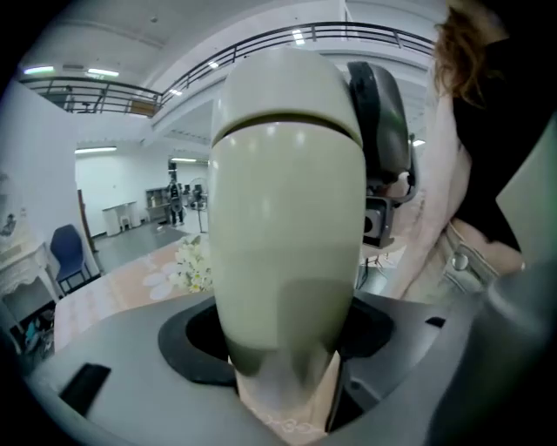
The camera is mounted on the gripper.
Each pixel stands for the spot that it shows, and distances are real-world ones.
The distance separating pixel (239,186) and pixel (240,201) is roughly 13 mm.
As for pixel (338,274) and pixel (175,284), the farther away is pixel (175,284).
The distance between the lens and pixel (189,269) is 267 mm.
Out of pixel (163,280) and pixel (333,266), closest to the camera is pixel (333,266).
